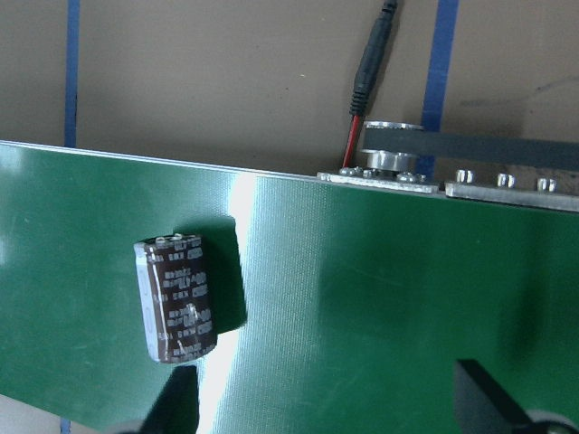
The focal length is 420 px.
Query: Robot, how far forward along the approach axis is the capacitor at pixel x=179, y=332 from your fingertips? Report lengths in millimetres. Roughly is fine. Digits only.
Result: 27
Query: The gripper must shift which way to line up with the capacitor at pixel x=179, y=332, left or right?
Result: left
